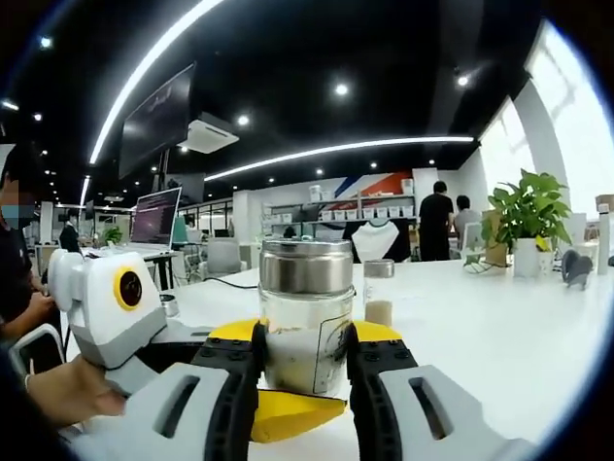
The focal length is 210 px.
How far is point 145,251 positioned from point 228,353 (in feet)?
2.446

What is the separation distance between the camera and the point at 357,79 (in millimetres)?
2142

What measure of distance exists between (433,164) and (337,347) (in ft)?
18.748

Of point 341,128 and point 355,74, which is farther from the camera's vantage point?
point 341,128

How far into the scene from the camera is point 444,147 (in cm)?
370.2

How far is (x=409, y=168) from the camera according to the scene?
15.696 feet

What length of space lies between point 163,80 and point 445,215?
3894mm

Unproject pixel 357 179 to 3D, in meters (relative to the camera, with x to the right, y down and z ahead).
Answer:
(1.362, -1.387, 5.357)

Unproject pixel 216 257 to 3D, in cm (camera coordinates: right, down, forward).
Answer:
(-123.3, 36.5, 258.5)

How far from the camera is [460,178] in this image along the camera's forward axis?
396.9 centimetres

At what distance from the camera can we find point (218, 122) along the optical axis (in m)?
2.599

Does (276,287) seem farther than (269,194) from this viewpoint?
No

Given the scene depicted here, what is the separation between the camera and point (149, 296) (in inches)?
4.34

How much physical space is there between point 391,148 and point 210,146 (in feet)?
12.505

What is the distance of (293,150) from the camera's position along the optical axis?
4.378 metres

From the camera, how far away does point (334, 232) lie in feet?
16.884

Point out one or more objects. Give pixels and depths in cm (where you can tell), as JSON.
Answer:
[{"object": "seasoning bottle", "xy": [307, 317], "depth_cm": 8.3}, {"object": "potted plant", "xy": [528, 215]}, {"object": "table", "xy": [501, 327]}]

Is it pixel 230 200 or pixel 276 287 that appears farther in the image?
pixel 230 200
